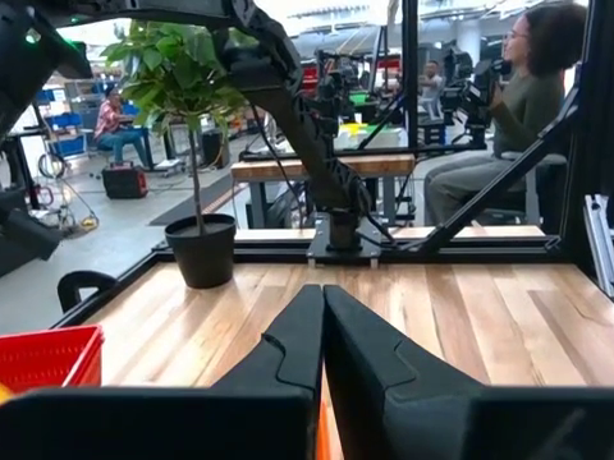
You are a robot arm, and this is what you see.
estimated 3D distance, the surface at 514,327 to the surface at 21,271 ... 3649 millimeters
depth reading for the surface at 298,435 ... 34 millimeters
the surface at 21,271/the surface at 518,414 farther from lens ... the surface at 21,271
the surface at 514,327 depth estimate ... 525 millimeters
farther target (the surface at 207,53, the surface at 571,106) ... the surface at 571,106
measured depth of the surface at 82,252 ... 3361 millimeters
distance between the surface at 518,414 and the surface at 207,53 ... 565 millimeters
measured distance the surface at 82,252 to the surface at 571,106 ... 3576 millimeters
